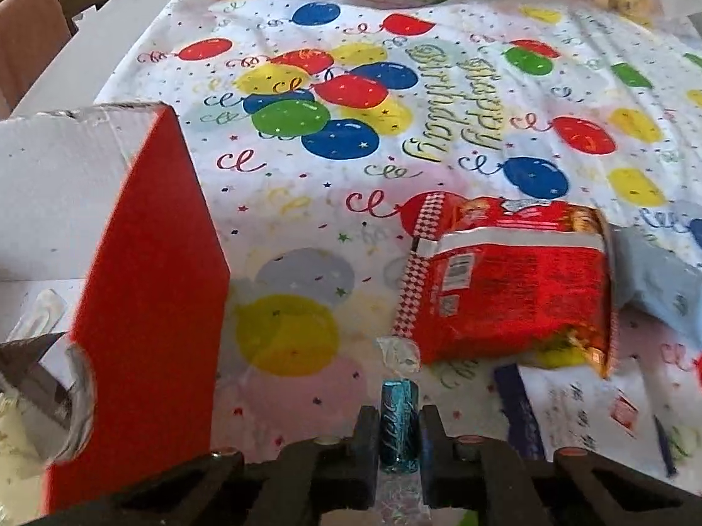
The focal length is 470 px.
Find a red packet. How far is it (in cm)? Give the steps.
Position in the image: (498, 276)
Endpoints: (404, 276), (610, 290)
Span in the image = √((610 - 404)² + (290 - 276)²) = 206 px
Actual span ≈ 9.2 cm
Depth = focal length · actual span / span in the image = 470 · 9.2 / 206 = 21.0 cm
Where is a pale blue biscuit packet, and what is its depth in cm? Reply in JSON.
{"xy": [655, 282], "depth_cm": 21.1}
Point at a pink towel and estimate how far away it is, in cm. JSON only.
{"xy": [29, 49], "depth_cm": 41.2}
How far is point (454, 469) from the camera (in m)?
0.09
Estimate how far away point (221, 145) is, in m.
0.26
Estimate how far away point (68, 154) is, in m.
0.14
